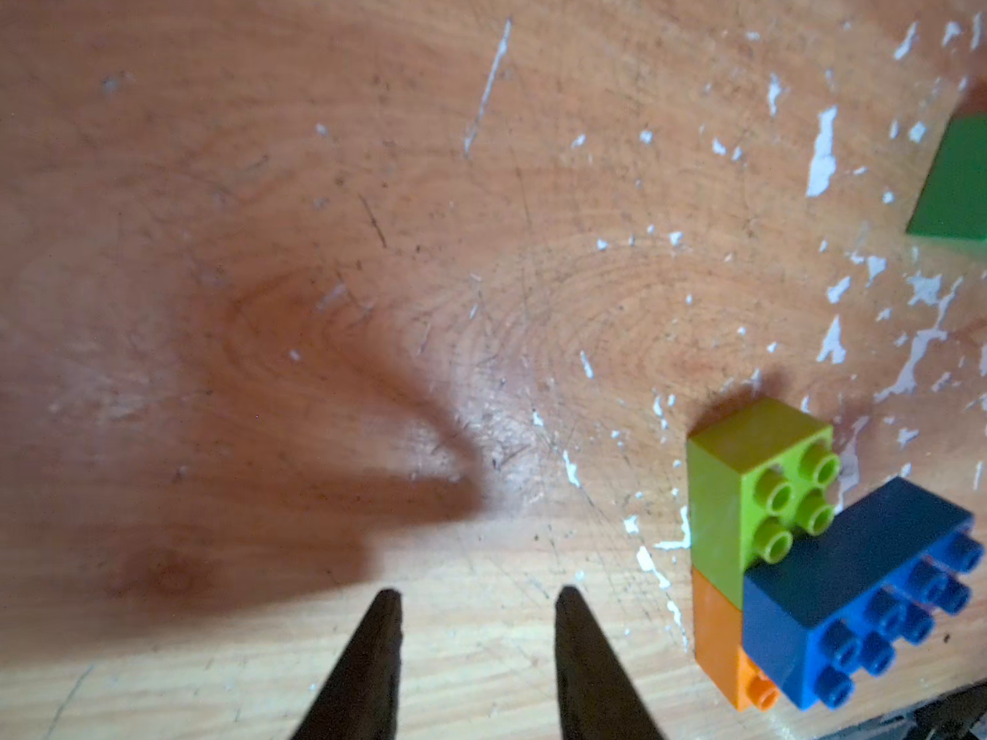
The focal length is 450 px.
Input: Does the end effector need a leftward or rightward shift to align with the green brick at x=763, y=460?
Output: right
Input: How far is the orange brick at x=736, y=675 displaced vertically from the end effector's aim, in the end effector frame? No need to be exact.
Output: down: 64mm
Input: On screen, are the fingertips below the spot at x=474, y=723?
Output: no
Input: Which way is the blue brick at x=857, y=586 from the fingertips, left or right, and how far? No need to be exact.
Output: right: 100mm
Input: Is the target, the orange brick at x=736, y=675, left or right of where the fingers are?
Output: right
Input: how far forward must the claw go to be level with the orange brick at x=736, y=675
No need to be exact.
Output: 25mm
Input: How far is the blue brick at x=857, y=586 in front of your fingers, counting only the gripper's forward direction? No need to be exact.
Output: 18mm
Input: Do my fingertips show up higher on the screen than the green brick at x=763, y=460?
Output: no
